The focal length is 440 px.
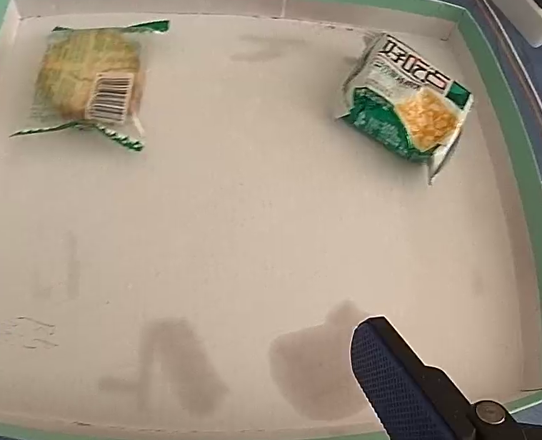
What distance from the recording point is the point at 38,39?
20.8 centimetres

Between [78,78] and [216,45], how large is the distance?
8.2cm

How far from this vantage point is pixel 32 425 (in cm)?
14.7

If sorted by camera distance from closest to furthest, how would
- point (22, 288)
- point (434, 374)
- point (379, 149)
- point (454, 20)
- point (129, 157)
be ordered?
1. point (434, 374)
2. point (22, 288)
3. point (129, 157)
4. point (379, 149)
5. point (454, 20)

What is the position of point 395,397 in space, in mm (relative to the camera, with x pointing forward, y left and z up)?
(92, -30, -40)

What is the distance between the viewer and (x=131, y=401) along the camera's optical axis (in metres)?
0.16

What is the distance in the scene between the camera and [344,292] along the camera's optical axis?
19.3 centimetres

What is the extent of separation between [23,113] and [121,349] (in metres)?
0.13

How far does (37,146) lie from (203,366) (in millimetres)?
129

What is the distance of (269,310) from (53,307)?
91 mm

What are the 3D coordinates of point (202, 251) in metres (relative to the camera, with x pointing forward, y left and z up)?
(0.187, 0.029, -0.014)

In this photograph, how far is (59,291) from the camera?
168 millimetres

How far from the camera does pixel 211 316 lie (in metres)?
0.18

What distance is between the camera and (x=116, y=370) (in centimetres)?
16.3

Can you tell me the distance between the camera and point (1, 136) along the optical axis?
0.18m

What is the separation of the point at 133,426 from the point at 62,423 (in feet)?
0.10

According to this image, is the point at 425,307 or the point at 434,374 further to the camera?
the point at 425,307

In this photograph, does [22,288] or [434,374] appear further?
[22,288]

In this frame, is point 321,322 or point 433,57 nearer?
point 321,322

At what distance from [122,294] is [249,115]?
0.11 m

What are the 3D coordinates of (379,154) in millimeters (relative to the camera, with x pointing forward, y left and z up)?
(222, -57, 33)

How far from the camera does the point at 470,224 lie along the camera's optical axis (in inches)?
8.62

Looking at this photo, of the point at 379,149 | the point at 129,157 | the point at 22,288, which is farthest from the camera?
the point at 379,149
